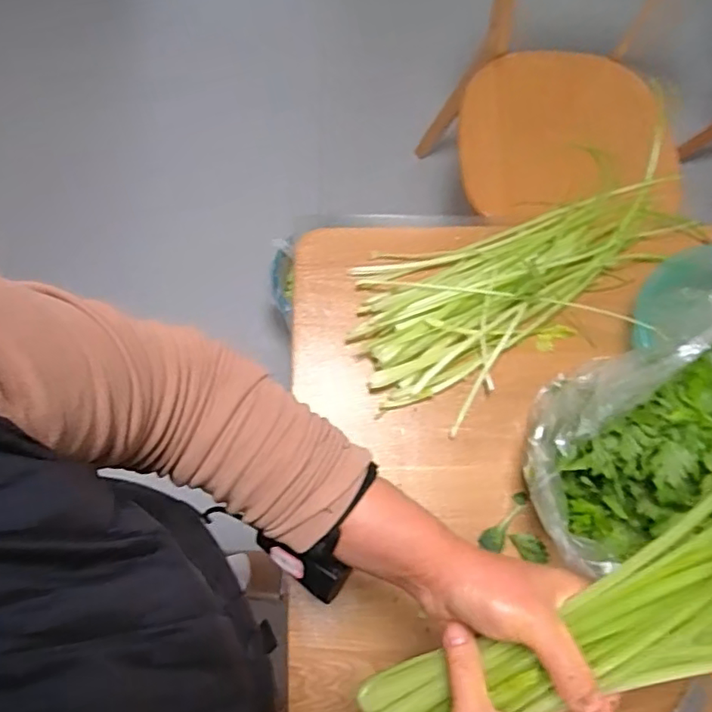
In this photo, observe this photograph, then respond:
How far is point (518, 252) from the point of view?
0.71 meters

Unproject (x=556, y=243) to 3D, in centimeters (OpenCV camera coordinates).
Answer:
(23.6, -13.1, 71.9)

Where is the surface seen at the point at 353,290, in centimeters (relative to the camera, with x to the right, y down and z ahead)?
(-0.4, -7.6, 70.3)

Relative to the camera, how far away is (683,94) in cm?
188.6

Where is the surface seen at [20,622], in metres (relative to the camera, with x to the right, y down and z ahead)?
(-0.115, 0.092, 0.190)

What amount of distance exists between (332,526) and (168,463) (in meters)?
0.11

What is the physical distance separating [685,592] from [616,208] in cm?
53.0

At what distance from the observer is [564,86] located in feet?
4.16

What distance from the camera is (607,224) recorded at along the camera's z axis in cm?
73.5

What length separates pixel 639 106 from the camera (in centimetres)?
126.5

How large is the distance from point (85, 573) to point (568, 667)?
25.9 cm

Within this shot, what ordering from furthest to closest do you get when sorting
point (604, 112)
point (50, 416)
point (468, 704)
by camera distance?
point (604, 112), point (468, 704), point (50, 416)

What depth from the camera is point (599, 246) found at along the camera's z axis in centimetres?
73.1

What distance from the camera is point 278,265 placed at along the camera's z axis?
1247 millimetres

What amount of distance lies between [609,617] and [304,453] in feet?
0.65

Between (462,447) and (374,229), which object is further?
(374,229)

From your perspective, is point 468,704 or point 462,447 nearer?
point 468,704

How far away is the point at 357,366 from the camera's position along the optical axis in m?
0.68

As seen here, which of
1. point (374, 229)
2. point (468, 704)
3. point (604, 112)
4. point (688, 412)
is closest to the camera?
point (468, 704)

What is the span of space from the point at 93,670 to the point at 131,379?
142mm

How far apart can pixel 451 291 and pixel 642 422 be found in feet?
0.78

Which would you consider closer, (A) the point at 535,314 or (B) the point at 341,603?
(B) the point at 341,603

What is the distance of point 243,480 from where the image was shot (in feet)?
1.17
